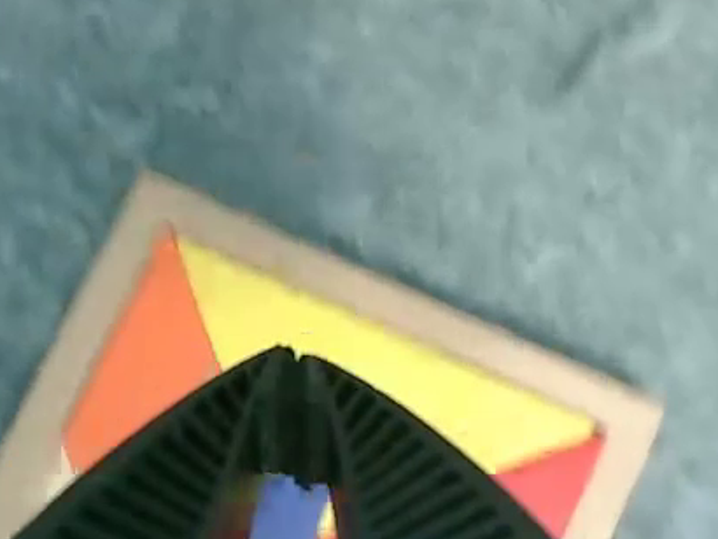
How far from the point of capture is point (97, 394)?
0.535 feet

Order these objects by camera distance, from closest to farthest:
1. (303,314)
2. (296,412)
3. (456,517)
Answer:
(456,517), (296,412), (303,314)

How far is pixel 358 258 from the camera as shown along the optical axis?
17.5 centimetres

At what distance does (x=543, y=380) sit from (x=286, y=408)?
7.0 cm

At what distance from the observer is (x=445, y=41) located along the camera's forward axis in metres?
0.177

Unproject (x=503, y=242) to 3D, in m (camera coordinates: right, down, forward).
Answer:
(0.032, -0.006, 0.176)

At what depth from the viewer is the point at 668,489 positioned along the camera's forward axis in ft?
0.575

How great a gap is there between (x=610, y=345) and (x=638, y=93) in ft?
0.188

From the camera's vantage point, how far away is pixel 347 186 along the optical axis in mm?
175

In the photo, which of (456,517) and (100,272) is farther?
(100,272)

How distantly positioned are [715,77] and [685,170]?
23mm

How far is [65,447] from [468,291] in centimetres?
9.0

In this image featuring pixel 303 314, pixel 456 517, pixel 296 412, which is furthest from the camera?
pixel 303 314

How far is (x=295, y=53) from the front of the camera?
176mm

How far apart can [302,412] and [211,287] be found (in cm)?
5.7

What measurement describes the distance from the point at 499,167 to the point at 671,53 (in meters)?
0.048

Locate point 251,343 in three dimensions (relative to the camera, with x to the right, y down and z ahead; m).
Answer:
(-0.022, 0.015, 0.164)

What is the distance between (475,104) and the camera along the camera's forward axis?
0.581 ft

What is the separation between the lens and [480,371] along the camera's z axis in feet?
0.543

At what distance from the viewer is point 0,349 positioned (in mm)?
172

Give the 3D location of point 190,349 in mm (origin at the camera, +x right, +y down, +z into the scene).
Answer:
(-35, 16, 164)

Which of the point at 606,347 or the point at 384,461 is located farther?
the point at 606,347

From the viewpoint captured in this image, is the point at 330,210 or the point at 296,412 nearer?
the point at 296,412
